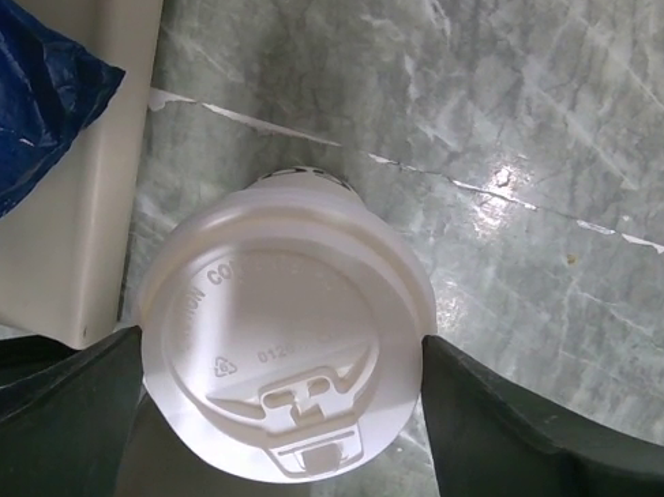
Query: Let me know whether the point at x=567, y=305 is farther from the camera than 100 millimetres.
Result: Yep
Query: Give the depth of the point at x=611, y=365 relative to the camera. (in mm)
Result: 282 millimetres
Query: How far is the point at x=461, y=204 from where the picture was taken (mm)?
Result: 254 millimetres
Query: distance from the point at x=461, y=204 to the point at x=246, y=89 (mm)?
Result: 111 millimetres
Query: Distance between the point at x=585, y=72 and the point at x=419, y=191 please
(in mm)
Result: 83 millimetres
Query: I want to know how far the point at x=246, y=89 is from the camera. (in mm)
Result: 238 millimetres
